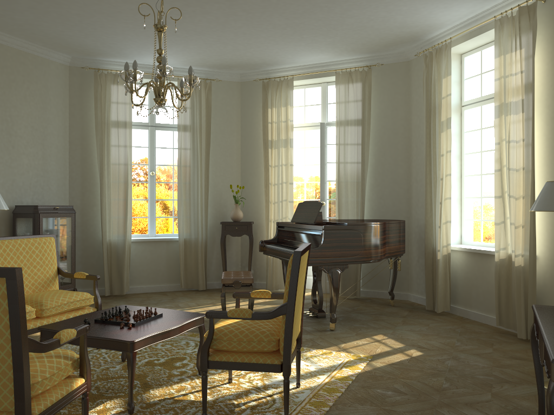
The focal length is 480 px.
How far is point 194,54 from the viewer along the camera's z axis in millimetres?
7028

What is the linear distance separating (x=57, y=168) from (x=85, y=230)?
39.6 inches

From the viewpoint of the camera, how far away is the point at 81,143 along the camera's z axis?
7.30 meters

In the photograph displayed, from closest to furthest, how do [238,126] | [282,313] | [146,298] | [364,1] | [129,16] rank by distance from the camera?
[282,313]
[364,1]
[129,16]
[146,298]
[238,126]

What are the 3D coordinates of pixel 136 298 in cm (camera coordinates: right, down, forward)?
(-209, 135, 713)

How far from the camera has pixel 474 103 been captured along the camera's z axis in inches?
245

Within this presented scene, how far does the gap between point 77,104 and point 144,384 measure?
5.08 m

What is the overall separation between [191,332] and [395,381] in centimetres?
233

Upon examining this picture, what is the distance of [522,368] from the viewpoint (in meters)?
4.04

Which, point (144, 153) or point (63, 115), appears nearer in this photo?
point (63, 115)

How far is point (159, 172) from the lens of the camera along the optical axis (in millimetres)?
8010

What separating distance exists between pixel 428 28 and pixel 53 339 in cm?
556

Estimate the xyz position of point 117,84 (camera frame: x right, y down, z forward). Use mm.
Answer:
(-2414, -1865, 7269)

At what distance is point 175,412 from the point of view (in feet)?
10.3

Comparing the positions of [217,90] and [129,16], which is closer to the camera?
[129,16]

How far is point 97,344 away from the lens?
3200mm

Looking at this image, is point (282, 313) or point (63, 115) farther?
point (63, 115)

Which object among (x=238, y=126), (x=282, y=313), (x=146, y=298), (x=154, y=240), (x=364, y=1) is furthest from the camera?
(x=238, y=126)

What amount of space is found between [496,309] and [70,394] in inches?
172

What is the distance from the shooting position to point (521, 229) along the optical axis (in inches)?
193

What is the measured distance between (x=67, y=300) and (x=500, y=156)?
4570mm

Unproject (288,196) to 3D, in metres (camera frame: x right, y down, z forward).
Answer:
(0.19, -0.18, 7.68)

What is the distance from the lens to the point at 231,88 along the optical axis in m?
8.11
